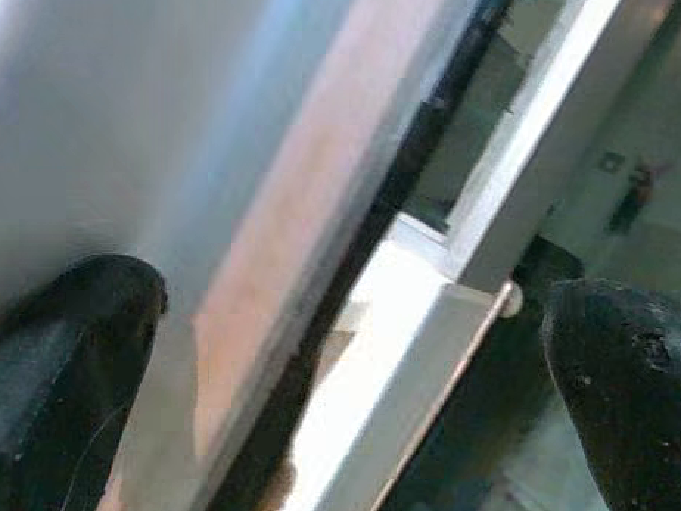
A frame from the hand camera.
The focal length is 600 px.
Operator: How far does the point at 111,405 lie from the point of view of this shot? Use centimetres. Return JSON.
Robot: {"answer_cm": 7.9}
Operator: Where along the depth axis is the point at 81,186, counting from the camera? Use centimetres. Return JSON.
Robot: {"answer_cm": 7.6}
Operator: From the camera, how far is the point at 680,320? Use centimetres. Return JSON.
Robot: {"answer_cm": 7.7}
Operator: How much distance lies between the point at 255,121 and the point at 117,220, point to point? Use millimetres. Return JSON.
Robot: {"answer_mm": 31}
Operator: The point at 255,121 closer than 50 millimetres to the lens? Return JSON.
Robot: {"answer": false}
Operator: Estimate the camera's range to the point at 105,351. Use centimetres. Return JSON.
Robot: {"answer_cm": 7.4}
